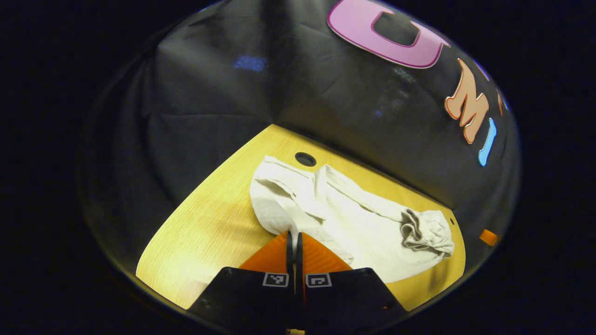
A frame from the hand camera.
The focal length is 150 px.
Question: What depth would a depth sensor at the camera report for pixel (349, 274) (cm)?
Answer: around 6.1 centimetres

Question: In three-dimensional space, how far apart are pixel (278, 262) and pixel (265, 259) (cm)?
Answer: around 1.0 centimetres

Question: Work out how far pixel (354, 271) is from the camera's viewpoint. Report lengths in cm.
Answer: around 6.3 centimetres

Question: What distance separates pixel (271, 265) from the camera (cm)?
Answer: around 7.9 centimetres

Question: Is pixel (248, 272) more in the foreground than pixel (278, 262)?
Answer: yes

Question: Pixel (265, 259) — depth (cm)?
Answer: around 8.7 centimetres

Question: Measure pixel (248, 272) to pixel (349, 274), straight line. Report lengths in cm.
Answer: around 5.7 centimetres

